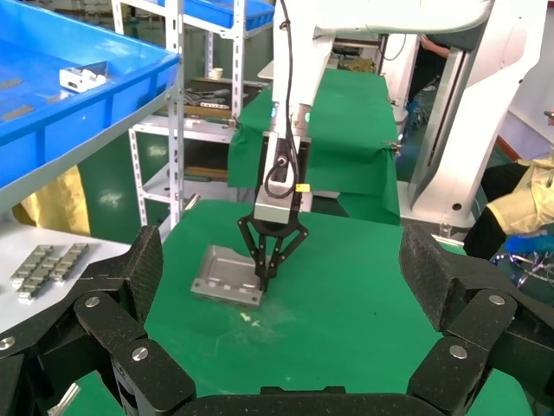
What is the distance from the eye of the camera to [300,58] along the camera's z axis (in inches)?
18.58

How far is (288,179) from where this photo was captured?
1.629ft

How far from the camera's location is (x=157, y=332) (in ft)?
1.596

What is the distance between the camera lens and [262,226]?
0.515 m
